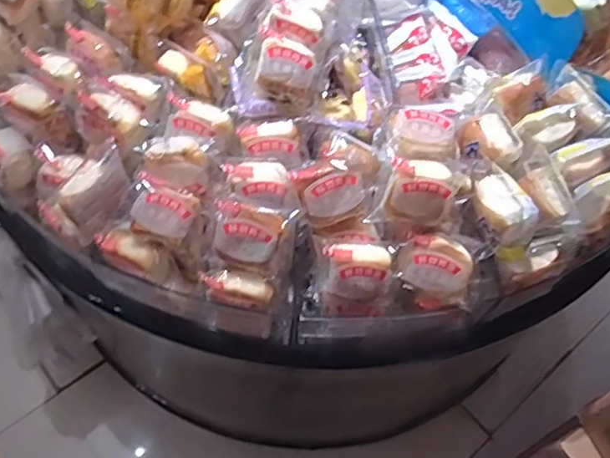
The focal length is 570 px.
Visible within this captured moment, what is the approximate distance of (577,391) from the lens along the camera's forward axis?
1.69 metres

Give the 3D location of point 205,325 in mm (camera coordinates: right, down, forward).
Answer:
(-149, 145, 860)

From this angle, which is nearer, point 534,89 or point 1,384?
point 534,89

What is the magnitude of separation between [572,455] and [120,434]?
3.392 ft

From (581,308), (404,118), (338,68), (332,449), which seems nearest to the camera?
(404,118)

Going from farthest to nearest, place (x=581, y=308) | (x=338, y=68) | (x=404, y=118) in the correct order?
(x=581, y=308) > (x=338, y=68) > (x=404, y=118)

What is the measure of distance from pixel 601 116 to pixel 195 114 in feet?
1.86

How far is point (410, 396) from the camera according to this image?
1324 mm

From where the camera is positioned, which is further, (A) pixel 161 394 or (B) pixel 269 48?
(A) pixel 161 394

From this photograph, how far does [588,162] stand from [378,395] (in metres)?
0.75

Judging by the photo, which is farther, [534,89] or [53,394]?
[53,394]

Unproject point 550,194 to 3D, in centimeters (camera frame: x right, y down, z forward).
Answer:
(32.4, -4.6, 73.7)

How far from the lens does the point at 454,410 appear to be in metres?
1.46

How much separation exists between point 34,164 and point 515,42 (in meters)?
0.74

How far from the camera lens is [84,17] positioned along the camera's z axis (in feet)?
2.83

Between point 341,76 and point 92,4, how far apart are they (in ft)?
1.26

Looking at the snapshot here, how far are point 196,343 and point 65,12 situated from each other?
0.53 m

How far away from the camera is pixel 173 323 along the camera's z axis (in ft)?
2.86

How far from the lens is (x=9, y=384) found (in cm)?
147.0

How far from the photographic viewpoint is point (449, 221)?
0.76 metres

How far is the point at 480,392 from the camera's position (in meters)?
1.45

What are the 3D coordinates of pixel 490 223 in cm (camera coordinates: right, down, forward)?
(23.8, -0.7, 71.9)

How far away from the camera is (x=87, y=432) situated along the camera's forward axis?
4.661 feet
